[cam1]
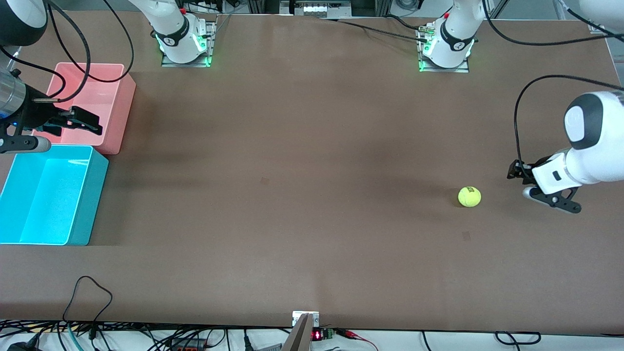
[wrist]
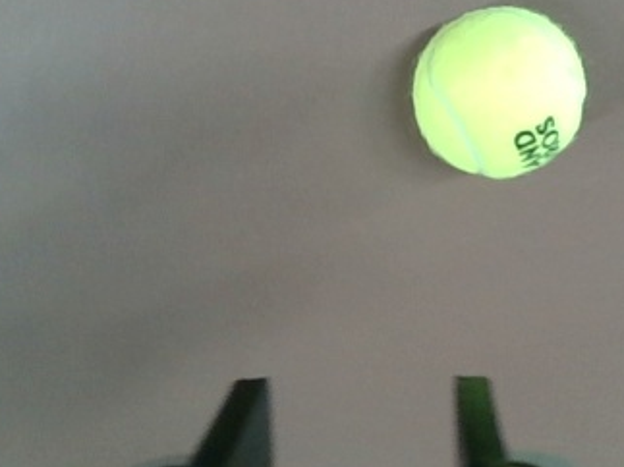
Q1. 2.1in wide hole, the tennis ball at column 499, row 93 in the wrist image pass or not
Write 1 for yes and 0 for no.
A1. 0

